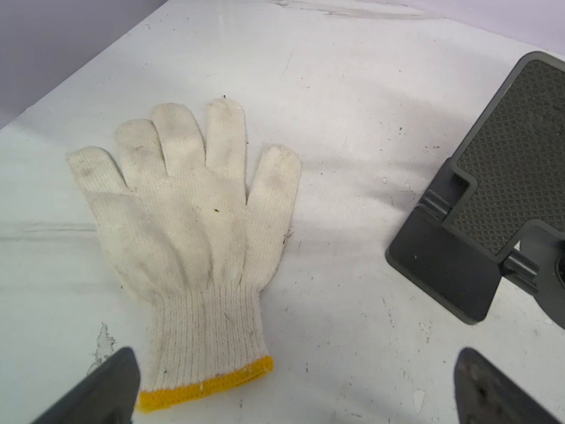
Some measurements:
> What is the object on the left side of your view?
It is a cream-coloured knitted work glove.
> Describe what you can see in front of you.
A cream knitted glove with a yellow-orange edge on its cuff lies flat on a scuffed white surface. To the right is a black plastic object with a textured panel, partly out of view. Two dark, blurry gripper tips show at the bottom corners.
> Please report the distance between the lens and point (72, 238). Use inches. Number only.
8.5
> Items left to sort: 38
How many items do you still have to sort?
38 items.
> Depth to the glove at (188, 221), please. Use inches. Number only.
8.5
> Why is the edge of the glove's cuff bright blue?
It isn't blue; it's yellow-orange.
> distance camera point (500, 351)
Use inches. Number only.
7.5
